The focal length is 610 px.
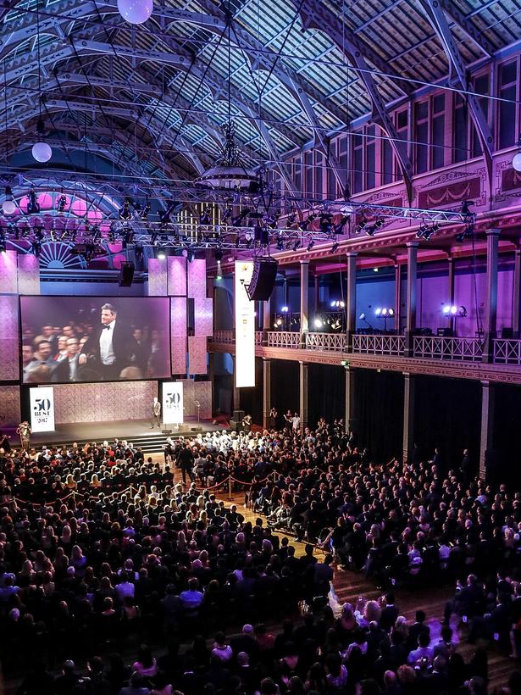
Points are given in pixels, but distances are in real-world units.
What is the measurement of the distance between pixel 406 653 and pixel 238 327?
53.1 ft

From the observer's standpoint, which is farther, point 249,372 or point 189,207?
point 189,207

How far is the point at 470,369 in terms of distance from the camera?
1774 centimetres

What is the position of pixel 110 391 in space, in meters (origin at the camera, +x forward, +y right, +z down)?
(29.22, -7.20, 2.09)

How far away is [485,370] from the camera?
56.7ft

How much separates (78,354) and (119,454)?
832 cm

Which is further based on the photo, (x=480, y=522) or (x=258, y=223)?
(x=258, y=223)

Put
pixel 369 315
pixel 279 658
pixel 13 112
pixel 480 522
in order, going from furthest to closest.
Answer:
1. pixel 369 315
2. pixel 13 112
3. pixel 480 522
4. pixel 279 658

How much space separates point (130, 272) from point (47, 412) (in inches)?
258

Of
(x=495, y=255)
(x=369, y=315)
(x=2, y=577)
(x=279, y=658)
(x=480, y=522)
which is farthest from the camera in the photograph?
(x=369, y=315)

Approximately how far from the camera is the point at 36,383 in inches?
998

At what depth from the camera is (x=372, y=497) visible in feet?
47.3

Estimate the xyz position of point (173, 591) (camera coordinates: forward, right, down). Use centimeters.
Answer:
(926, -132, 369)

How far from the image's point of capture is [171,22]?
62.2 feet

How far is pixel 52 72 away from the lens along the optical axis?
67.2ft

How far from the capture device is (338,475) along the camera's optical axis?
16.9 metres

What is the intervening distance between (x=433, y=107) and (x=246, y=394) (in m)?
17.5

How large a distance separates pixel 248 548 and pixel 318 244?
15442 millimetres

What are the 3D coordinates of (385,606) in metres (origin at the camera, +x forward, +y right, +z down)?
(8.91, 1.81, 3.76)

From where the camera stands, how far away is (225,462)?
62.7 ft

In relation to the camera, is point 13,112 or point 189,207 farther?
point 189,207

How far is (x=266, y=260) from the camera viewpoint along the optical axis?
61.5 ft

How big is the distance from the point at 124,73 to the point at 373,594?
21743 mm
